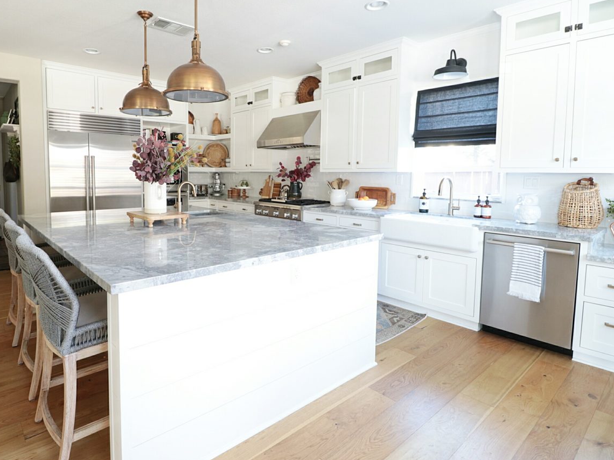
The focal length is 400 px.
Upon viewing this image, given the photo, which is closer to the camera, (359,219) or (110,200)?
(359,219)

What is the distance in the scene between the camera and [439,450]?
189 cm

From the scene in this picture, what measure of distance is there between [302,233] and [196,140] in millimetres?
4570

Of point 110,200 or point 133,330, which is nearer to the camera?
point 133,330

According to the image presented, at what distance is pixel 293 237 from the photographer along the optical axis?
2255mm

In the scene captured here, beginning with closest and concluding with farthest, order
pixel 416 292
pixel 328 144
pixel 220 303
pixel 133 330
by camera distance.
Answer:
pixel 133 330 < pixel 220 303 < pixel 416 292 < pixel 328 144

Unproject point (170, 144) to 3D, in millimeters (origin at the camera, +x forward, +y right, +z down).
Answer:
(2590, -896, -562)

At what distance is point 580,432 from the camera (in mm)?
2037

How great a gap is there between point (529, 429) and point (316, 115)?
3714 mm

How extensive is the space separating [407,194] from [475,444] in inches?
108

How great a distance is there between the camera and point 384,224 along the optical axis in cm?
375

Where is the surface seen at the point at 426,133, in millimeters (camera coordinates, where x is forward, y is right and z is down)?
(3966, 1174, -952)

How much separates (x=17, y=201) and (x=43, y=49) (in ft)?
12.3

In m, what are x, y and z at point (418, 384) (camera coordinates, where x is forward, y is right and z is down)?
(2.45, 0.67, 0.94)

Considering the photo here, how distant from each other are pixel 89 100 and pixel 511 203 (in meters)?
5.01

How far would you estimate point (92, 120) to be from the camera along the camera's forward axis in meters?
5.06

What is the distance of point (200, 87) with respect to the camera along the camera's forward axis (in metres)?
2.10

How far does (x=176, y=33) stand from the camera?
365cm

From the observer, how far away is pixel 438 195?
4.07 meters

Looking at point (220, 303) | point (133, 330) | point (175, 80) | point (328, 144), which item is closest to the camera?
point (133, 330)

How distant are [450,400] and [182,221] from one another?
2013 millimetres

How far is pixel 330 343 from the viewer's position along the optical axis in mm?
2320

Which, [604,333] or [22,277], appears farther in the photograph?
[604,333]
